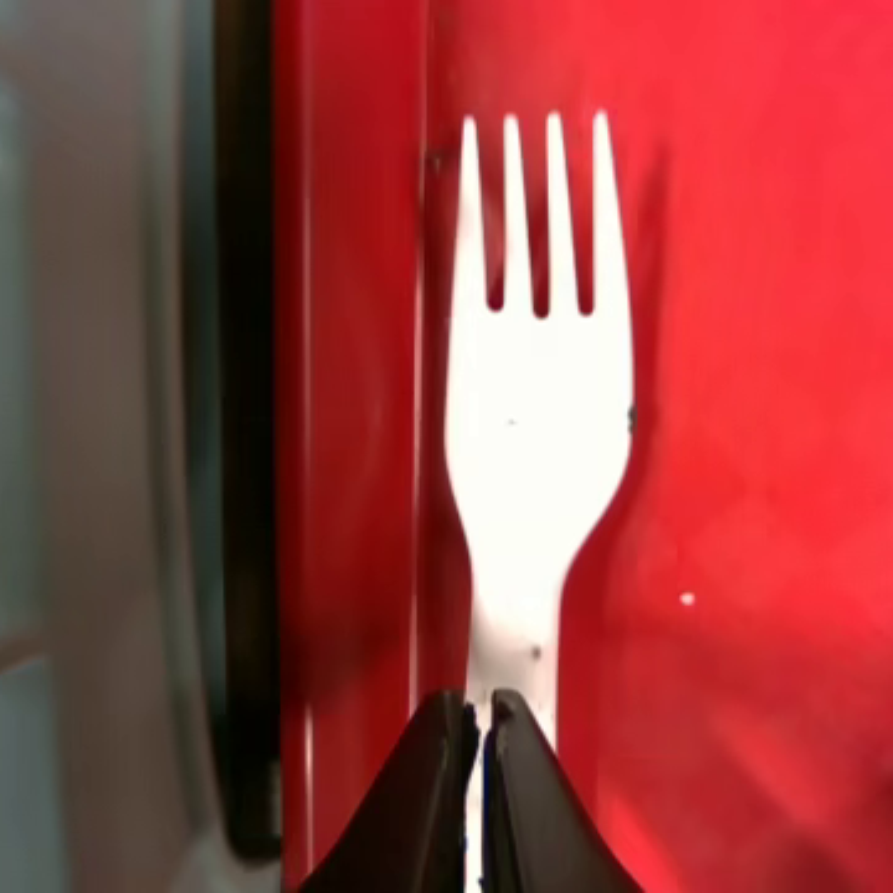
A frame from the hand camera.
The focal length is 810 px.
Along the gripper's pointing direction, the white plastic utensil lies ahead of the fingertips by 3 centimetres.
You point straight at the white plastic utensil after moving 1 centimetre right and 3 centimetres up.
